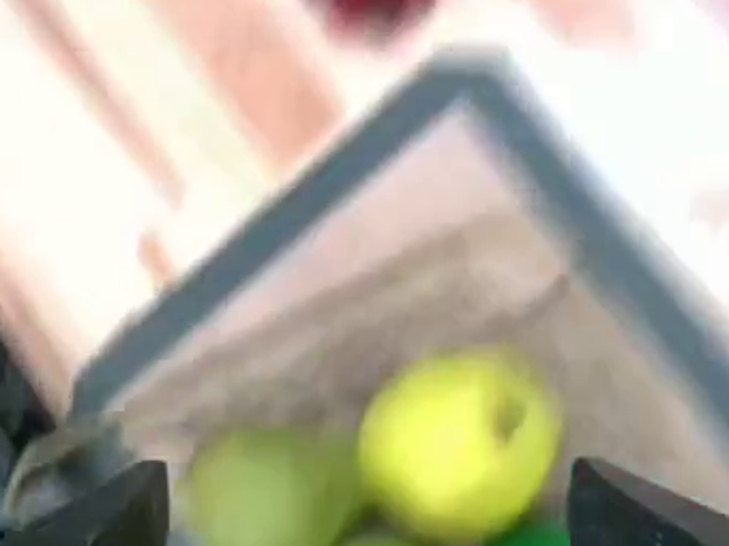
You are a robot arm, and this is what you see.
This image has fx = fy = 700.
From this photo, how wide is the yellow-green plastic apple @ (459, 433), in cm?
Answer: 8
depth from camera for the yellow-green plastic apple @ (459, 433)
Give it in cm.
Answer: 26
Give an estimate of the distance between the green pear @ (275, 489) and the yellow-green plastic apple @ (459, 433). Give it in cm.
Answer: 8
